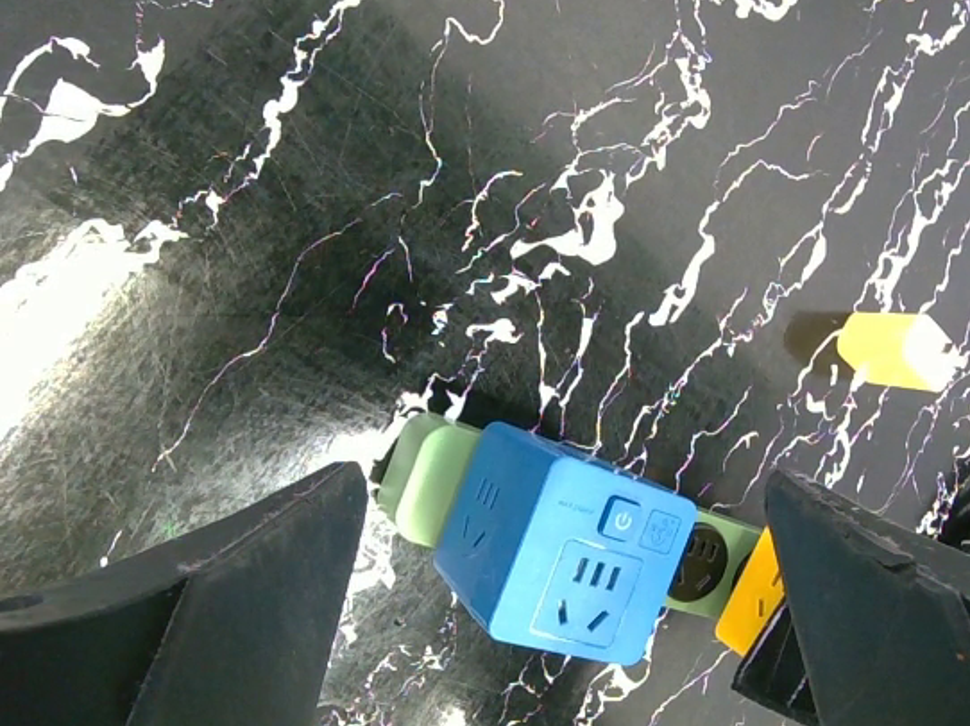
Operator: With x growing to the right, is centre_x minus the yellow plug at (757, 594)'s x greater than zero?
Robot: no
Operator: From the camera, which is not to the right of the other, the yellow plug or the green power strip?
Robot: the green power strip
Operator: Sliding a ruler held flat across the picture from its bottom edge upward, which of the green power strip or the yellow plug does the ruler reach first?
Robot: the yellow plug
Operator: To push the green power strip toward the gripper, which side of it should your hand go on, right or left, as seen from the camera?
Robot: left
